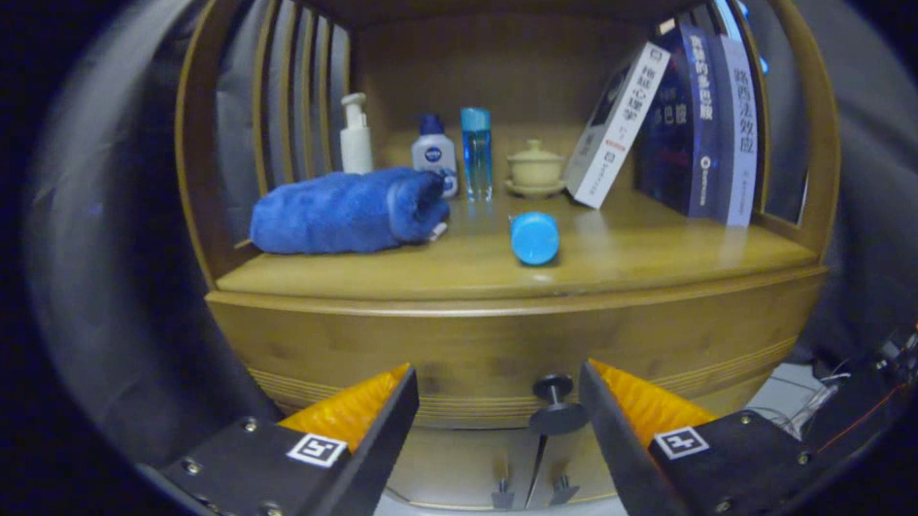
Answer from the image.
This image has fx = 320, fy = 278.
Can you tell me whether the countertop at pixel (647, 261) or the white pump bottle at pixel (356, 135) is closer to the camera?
the countertop
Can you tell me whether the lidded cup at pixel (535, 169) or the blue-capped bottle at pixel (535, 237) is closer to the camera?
the blue-capped bottle
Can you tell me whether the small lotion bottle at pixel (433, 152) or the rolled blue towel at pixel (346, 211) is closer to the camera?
the rolled blue towel
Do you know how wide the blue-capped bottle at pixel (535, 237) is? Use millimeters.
about 30 millimeters
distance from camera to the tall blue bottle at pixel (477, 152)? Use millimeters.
about 400 millimeters
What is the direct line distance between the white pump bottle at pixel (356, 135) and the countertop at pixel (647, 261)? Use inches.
about 15.0 inches
